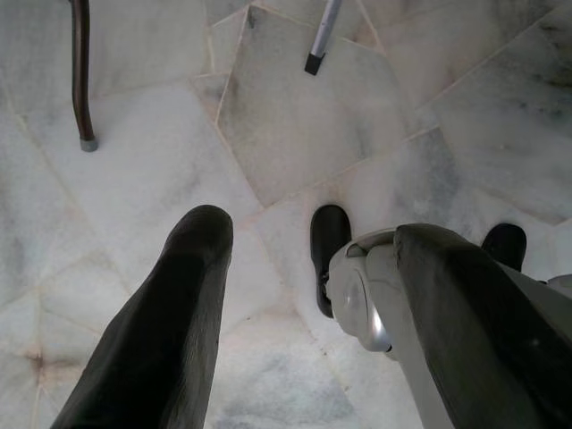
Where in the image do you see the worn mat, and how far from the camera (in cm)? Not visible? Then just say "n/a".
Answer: n/a
